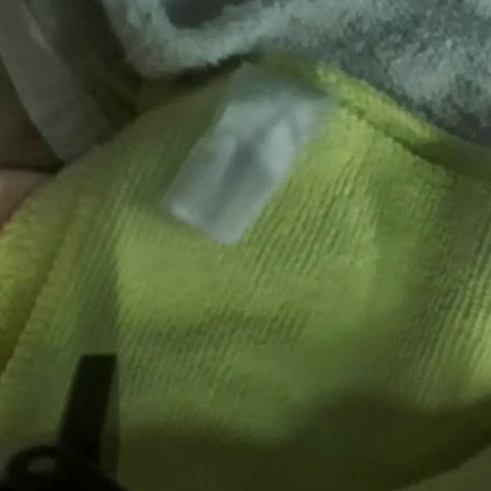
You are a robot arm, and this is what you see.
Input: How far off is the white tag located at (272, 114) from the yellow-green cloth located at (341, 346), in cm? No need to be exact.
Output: 5 centimetres
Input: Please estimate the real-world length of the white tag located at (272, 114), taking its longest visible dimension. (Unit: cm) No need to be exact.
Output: 3 centimetres
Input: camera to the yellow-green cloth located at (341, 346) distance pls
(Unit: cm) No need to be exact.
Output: 17 centimetres
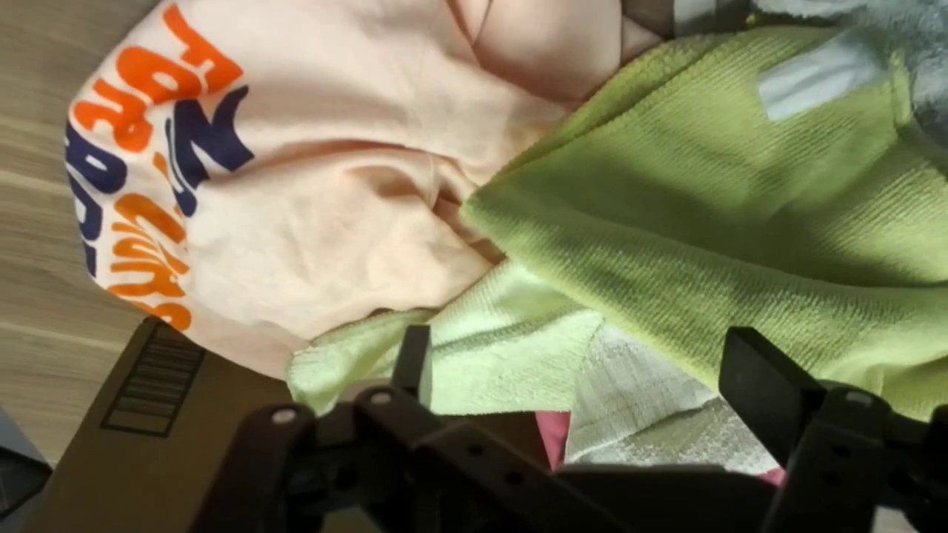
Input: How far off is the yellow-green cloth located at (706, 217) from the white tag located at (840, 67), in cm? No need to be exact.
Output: 6 centimetres
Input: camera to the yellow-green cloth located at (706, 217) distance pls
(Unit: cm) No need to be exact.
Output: 21 centimetres
